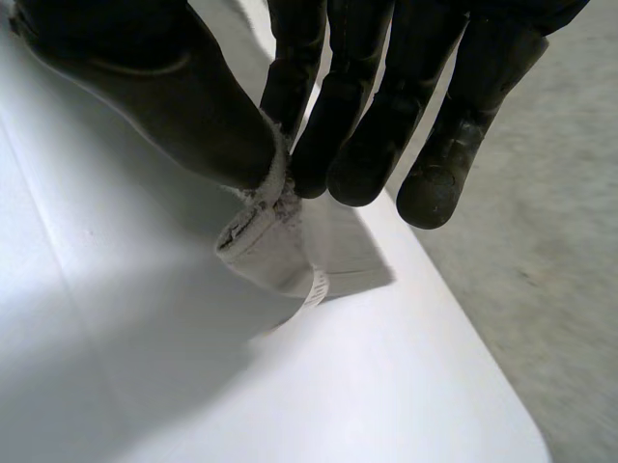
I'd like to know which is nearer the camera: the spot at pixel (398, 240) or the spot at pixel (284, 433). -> That's the spot at pixel (284, 433).
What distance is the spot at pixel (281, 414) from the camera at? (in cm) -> The spot at pixel (281, 414) sits about 24.6 centimeters away.
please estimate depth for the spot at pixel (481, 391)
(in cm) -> Roughly 48.9 centimeters.
